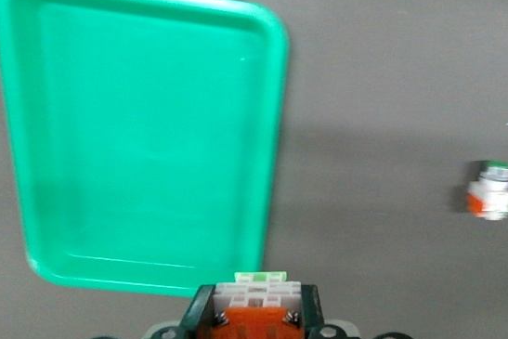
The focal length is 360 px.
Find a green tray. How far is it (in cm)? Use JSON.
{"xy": [143, 92], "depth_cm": 37.3}
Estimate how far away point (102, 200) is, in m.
0.42
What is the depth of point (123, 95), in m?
0.37
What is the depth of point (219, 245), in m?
0.44
